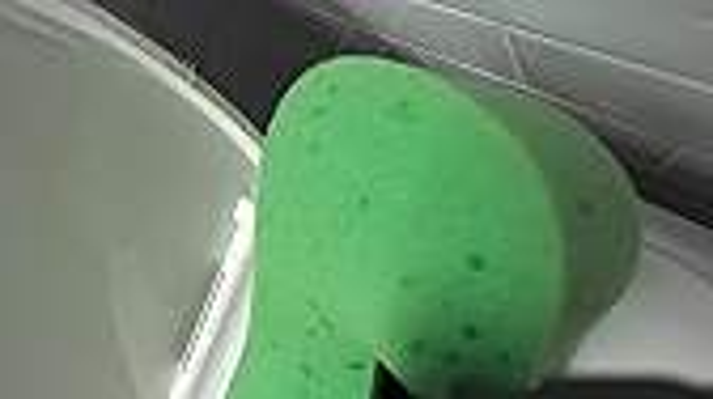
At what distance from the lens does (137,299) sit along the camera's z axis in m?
0.259

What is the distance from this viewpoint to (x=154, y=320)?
269 millimetres

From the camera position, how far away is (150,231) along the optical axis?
0.813 ft

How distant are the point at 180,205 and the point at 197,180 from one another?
2.1cm

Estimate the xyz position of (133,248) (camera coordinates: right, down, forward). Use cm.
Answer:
(-14.3, 3.0, 24.8)

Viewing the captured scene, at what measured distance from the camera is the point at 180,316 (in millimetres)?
277

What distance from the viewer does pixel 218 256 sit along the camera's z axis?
27.4 centimetres

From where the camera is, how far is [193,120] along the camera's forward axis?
229mm

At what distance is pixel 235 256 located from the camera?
26.9 centimetres

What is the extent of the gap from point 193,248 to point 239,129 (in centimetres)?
9.7

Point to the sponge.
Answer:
[426, 244]

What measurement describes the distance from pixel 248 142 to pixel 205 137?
1.09 inches

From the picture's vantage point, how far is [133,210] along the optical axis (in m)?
0.241

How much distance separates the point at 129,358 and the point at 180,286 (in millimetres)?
66

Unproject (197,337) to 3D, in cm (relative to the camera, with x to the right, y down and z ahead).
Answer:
(-11.3, 10.2, 28.0)
